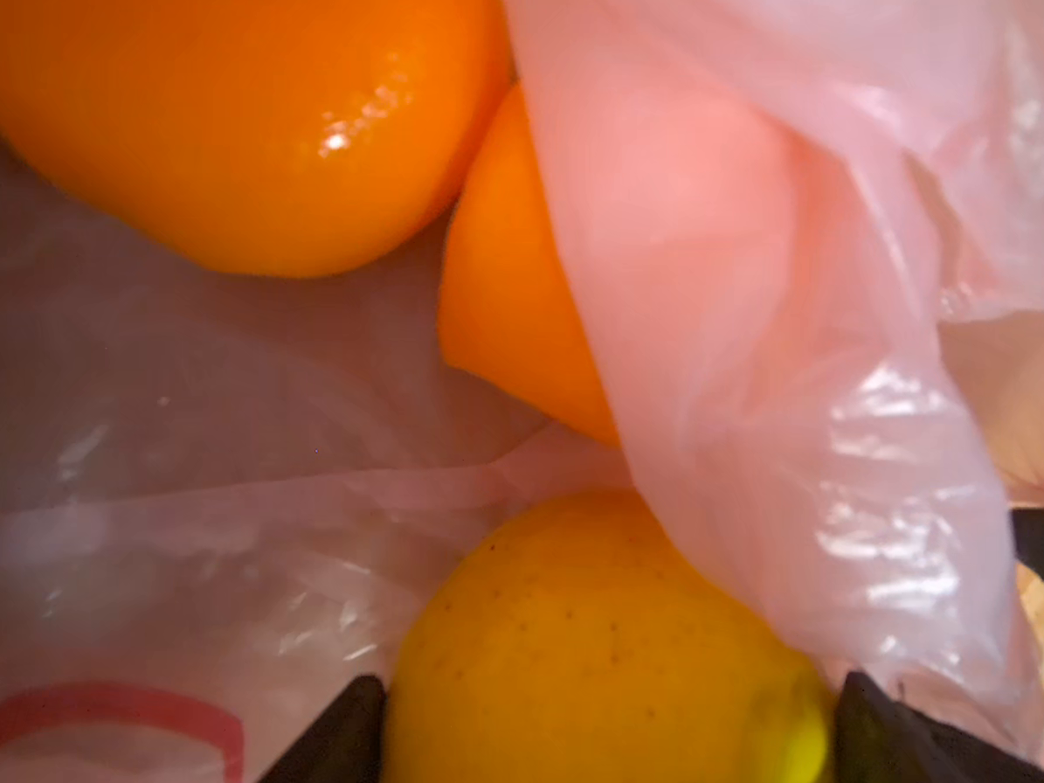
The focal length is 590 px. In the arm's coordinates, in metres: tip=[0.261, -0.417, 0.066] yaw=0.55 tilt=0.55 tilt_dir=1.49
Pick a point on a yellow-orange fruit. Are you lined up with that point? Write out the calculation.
Yellow-orange fruit: pixel (599, 737)
Where the gripper would land: (602, 709)
Offset right in the image ≈ -0.007 m
Offset up in the image ≈ 0.008 m (measured parallel to the ground, though from here the point appears below the landing spot)
Image right, in the arm's axes = (cos(yaw), sin(yaw)) = (cos(0.55), sin(0.55)) = (0.853, 0.523)
Image up, in the arm's axes = (-sin(yaw), cos(yaw)) = (-0.523, 0.853)
Move = offset right · image right + offset up · image up = -0.007 · (0.853, 0.523) + 0.008 · (-0.523, 0.853) = (-0.010, 0.003) m
Goal = tip + move = (0.261, -0.417) + (-0.010, 0.003) = (0.251, -0.414) m
Length of the move = √((-0.010)² + 0.003²) = 0.010 m
Lined up (within 0.02 m)? 0.010 < 0.02, so yes
